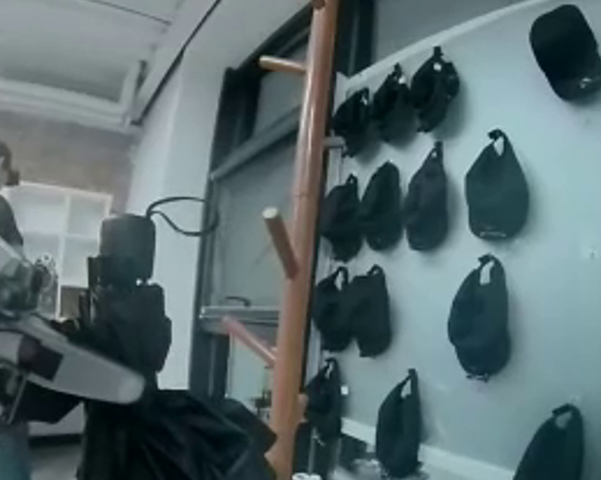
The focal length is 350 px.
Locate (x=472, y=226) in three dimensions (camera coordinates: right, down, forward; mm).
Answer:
(414, -51, 835)

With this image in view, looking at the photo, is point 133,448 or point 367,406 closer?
point 133,448

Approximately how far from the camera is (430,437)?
76.0 centimetres

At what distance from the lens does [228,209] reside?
6.252 ft

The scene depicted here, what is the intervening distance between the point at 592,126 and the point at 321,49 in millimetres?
627

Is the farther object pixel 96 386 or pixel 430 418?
pixel 430 418

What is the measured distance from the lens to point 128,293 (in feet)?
0.790

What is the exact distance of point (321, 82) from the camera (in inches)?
18.68

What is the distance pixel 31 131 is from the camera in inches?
98.21

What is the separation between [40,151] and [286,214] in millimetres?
2314

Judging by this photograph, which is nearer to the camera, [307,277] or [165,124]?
[307,277]

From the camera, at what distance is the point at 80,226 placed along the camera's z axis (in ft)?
7.981

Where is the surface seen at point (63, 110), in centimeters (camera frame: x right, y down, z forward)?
(-175.1, -109.8, 251.5)

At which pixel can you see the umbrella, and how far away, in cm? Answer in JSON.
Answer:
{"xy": [149, 451], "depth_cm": 20.1}

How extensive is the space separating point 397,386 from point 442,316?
0.218 meters

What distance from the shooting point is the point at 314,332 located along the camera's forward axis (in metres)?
1.163

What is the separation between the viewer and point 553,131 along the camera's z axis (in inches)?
29.44

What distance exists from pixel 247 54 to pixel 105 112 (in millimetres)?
1248
